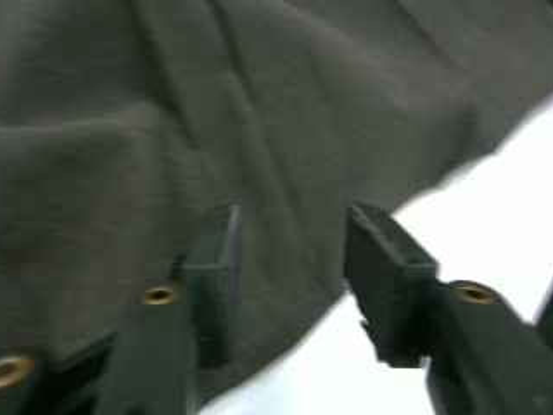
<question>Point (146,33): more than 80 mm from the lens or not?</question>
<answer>Yes.</answer>
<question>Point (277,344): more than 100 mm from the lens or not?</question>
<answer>Yes.</answer>
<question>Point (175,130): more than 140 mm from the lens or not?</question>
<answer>Yes.</answer>
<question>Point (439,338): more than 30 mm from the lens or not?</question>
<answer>Yes.</answer>
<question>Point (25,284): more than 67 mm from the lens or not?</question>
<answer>Yes.</answer>
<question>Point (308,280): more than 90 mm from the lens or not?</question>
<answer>Yes.</answer>
